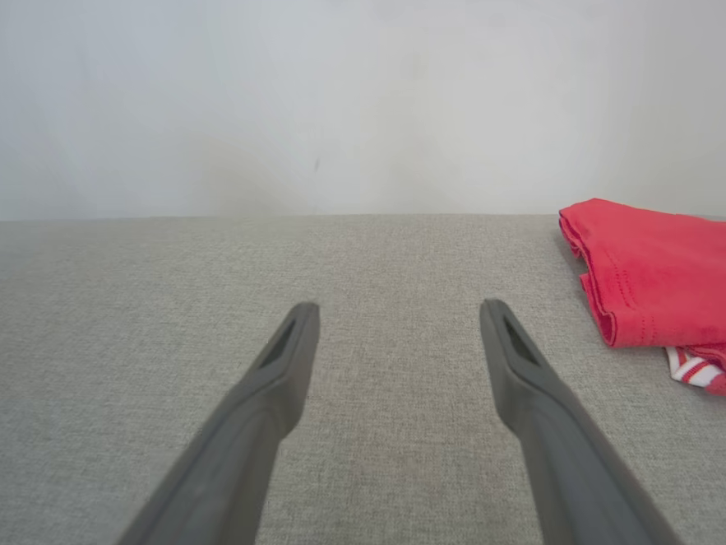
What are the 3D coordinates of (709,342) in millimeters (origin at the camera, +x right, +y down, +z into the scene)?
(166, 33, 169)

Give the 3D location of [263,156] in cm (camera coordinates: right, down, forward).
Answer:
(-12.1, -14.5, 53.3)

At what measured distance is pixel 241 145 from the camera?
532mm

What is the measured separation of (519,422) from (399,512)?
0.290 ft

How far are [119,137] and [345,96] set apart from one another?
29.8 cm

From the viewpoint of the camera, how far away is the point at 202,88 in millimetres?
507

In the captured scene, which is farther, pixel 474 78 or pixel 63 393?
pixel 474 78

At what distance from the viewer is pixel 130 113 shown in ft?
1.76

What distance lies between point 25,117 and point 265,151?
314 mm

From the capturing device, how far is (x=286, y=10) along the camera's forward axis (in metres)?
0.45

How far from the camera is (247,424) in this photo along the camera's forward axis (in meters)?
0.07

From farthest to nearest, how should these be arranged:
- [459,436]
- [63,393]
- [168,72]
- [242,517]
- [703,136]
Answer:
[168,72]
[703,136]
[63,393]
[459,436]
[242,517]

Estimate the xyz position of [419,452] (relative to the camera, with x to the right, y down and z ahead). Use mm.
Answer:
(23, 74, 160)

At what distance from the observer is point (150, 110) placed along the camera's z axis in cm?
53.2

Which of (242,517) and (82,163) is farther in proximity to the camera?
(82,163)

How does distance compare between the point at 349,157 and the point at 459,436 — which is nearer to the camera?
the point at 459,436

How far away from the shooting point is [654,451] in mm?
146

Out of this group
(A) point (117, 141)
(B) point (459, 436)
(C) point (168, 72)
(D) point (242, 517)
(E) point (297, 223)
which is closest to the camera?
(D) point (242, 517)

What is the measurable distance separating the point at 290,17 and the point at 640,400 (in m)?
0.48

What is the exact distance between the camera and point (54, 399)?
0.680ft

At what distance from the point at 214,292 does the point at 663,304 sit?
10.36 inches

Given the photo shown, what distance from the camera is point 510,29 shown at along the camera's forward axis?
1.370ft

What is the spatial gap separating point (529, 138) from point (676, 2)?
0.612ft
